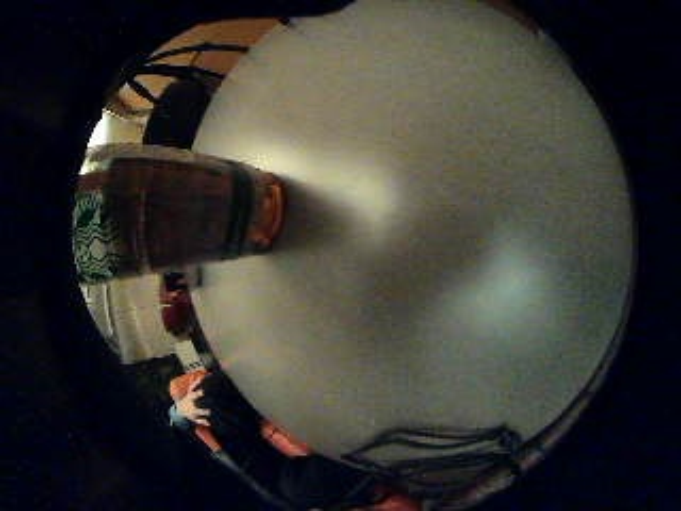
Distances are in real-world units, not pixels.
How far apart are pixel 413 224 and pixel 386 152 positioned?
0.034 metres

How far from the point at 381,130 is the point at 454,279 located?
0.235 feet

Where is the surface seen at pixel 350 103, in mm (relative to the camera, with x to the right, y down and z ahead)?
(2, -75, 66)

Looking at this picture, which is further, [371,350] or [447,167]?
[371,350]

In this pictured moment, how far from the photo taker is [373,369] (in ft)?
0.241

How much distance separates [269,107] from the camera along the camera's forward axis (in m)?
0.091

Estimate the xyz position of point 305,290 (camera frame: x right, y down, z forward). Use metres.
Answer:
(-0.023, 0.025, 0.088)

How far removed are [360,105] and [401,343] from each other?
119 millimetres

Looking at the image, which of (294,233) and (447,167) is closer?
(447,167)

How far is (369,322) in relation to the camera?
74 millimetres

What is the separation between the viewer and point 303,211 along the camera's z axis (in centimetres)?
8.4

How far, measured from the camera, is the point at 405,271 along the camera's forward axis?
65 millimetres

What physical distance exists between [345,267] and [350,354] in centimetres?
5.0

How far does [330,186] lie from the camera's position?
7.6 centimetres

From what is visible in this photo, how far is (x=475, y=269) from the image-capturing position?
0.165 feet

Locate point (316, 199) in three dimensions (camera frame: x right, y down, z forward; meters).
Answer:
(-0.015, -0.024, 0.080)

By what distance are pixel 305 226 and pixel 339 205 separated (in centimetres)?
2.3

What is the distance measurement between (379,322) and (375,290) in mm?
16

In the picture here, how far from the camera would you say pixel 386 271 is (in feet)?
0.226

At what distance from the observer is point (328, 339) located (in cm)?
8.4
